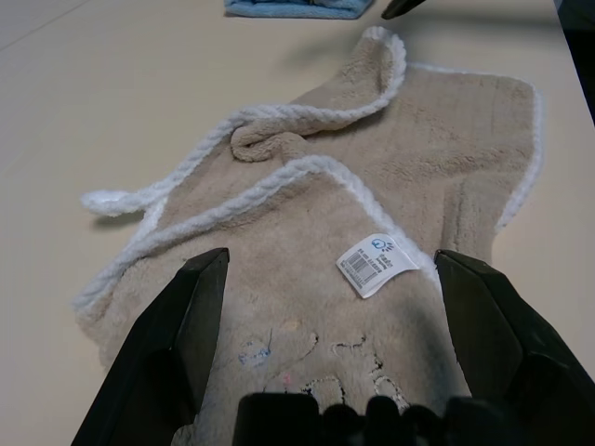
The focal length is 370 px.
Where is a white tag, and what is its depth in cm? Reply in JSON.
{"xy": [376, 263], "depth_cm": 16.5}
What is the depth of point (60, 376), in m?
0.151
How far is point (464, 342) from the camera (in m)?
0.098
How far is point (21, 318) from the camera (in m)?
0.171
